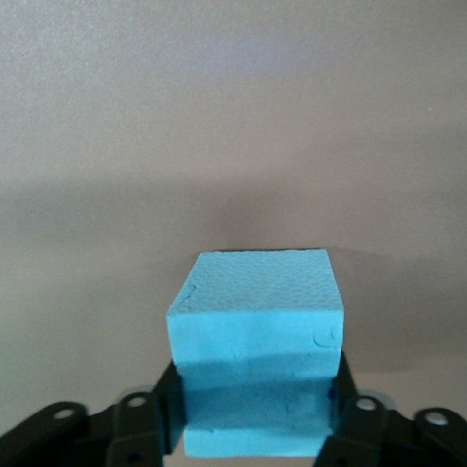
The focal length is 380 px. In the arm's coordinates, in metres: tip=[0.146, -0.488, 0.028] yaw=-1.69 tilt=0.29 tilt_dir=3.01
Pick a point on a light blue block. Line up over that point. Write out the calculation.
Light blue block: at (257, 330)
Spot straight below the gripper: (261, 380)
Error right in the image ≈ 0.001 m
Error up in the image ≈ 0.041 m
Image right, in the arm's axes = (cos(yaw), sin(yaw)) = (cos(-1.69), sin(-1.69)) = (-0.119, -0.993)
Image up, in the arm's axes = (-sin(yaw), cos(yaw)) = (0.993, -0.119)
Move = error right × image right + error up × image up = 0.001 × (-0.119, -0.993) + 0.041 × (0.993, -0.119) = (0.041, -0.006) m
Target = tip + move = (0.146, -0.488) + (0.041, -0.006) = (0.187, -0.494) m
Distance to move = √(0.041² + (-0.006)²) = 0.041 m
Lined up already (within 0.02 m)? 0.041 ≥ 0.02, so no
